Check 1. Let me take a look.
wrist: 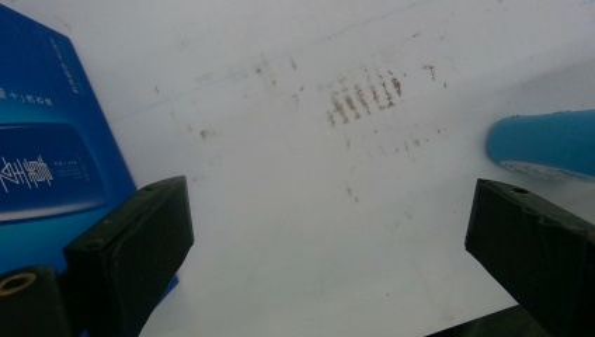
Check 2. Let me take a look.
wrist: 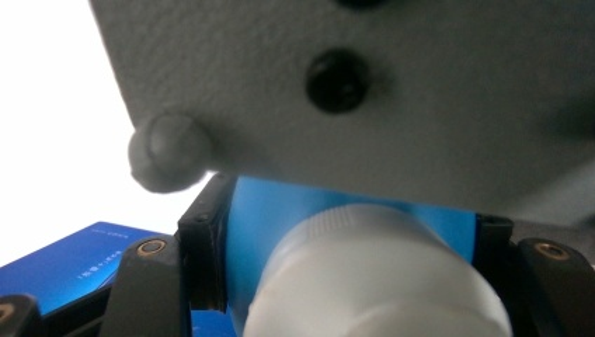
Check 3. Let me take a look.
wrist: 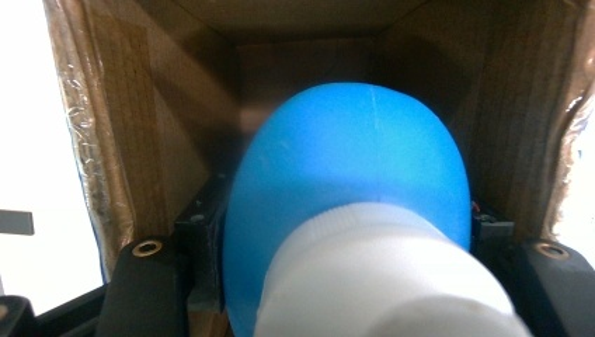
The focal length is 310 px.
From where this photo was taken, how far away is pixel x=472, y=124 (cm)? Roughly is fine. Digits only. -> 8
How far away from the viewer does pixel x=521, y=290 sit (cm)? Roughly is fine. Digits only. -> 6
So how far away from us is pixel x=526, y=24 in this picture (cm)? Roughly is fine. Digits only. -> 6
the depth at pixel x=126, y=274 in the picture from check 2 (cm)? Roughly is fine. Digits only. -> 8
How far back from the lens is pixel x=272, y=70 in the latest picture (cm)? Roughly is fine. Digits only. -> 20
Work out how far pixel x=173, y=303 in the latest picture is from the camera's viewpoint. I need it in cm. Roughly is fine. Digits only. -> 6
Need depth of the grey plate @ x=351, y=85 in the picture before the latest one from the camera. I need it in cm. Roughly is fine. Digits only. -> 4
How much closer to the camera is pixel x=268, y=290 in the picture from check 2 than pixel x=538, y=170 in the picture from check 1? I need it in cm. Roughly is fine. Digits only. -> 17
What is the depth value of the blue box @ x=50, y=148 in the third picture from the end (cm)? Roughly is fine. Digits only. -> 20
